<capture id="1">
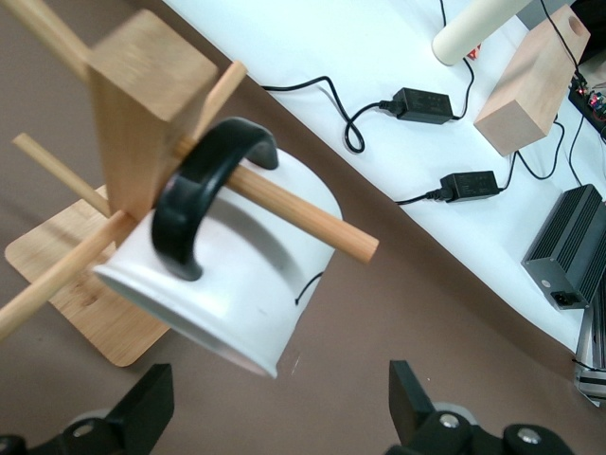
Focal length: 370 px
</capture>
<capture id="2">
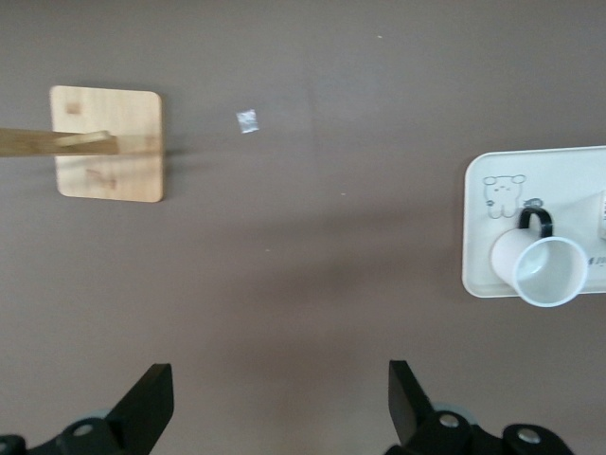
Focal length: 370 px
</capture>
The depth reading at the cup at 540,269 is 22.0 inches.
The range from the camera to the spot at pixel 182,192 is 22.1 inches.
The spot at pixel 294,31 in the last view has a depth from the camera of 19.9 inches.
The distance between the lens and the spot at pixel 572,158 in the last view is 20.4 inches.
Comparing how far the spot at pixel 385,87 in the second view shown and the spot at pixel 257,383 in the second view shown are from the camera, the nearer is the spot at pixel 385,87 in the second view shown.
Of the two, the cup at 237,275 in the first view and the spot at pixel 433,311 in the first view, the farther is the spot at pixel 433,311 in the first view.
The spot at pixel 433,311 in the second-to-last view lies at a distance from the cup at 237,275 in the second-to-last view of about 18.8 inches.
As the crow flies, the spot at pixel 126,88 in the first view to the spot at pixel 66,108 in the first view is 15.3 inches.
